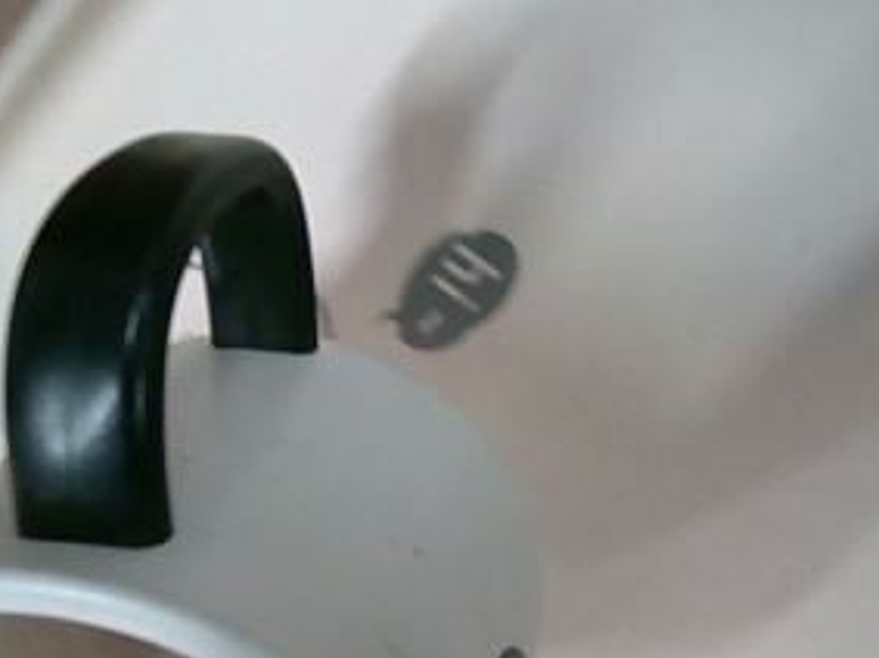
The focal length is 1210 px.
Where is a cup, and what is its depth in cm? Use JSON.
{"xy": [212, 637], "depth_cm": 11.4}
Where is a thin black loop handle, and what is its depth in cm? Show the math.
Pixel: (166, 197)
Edge pixels: (161, 135), (161, 541)
Size in pixels = 541 - 135 = 406 px
Real size ≈ 4.5 cm
Distance from the camera = focal length * real size / size in pixels = 1210 * 4.5 / 406 = 13.4 cm
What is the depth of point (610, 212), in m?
0.203
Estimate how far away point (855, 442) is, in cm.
21.2
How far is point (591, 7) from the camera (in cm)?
19.0
